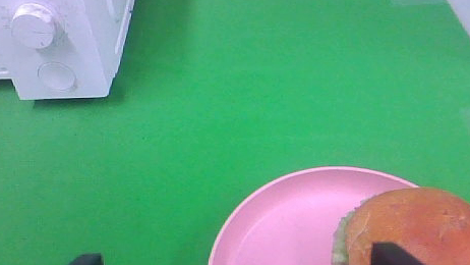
Does the burger miss out on being the more distant of it and the button at pixel column 55, row 75 from the lens?

yes

Seen from the camera, is the motion left or right when the hand shifts sideways from where the button at pixel column 55, row 75 is to where the burger is?

right

If x increases rightward in the image, is the image x of the burger minus the image x of the button at pixel column 55, row 75 negative or positive?

positive

Considering only the button at pixel column 55, row 75 and the burger, is the burger in the foreground or the background?

the foreground

